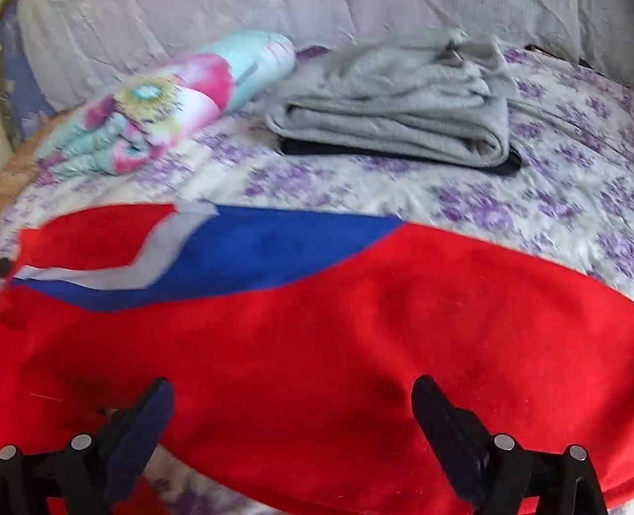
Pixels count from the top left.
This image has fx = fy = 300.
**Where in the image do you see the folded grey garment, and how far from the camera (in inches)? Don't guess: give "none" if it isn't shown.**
(400, 103), 9.3 in

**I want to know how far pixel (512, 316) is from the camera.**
5.1 in

